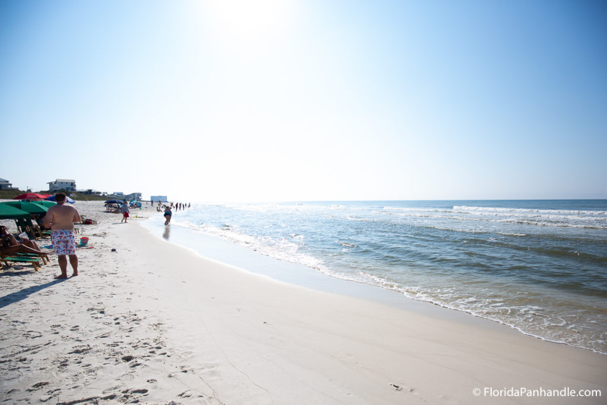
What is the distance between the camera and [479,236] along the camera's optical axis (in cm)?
1738

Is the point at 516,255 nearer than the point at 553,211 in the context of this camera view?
Yes

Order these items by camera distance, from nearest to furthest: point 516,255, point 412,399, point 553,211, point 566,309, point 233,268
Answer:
1. point 412,399
2. point 566,309
3. point 233,268
4. point 516,255
5. point 553,211

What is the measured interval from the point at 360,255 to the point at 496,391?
888 cm

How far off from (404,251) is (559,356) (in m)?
8.74

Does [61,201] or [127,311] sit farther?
[61,201]

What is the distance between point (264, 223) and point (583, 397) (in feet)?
91.8

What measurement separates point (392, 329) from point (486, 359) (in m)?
1.49

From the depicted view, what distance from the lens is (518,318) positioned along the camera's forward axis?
18.5ft

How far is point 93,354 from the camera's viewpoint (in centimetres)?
344

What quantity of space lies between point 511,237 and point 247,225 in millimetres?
23238

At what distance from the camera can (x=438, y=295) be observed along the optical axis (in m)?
7.09

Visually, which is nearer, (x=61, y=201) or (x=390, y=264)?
(x=61, y=201)

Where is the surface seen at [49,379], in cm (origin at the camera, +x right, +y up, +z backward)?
(-293, -204, -290)

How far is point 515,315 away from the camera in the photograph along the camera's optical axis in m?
5.78

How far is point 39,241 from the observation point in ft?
43.8

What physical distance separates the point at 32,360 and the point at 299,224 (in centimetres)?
2561

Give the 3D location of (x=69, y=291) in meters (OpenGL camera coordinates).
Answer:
(-5.37, -2.04, -5.76)

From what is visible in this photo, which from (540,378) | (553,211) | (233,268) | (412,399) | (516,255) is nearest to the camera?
(412,399)

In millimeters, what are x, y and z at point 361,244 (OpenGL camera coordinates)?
(3437, -2503, -14945)

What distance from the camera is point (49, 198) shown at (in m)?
19.5

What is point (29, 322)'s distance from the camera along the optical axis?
4199 millimetres

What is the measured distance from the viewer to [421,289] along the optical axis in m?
7.56
